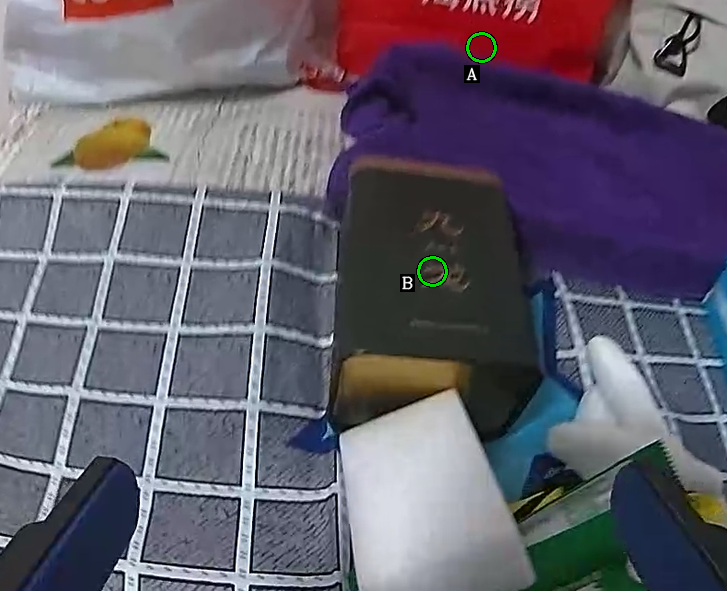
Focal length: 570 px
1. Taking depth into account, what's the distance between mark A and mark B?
Approximately 30.1 cm.
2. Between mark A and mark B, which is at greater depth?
Mark A.
